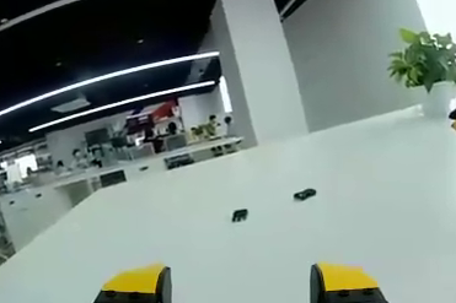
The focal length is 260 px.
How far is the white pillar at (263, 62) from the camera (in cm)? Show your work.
True span ≈ 79.0 cm
Opposite edges: (224, 72), (290, 57)
Apparent span = √((290 − 224)² + (72 − 57)²) = 68 px
Depth = focal length × true span / apparent span = 260 × 79.0 / 68 = 302.1 cm
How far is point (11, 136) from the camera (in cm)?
421.2
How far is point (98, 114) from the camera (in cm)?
480.1
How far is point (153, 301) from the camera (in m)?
0.08
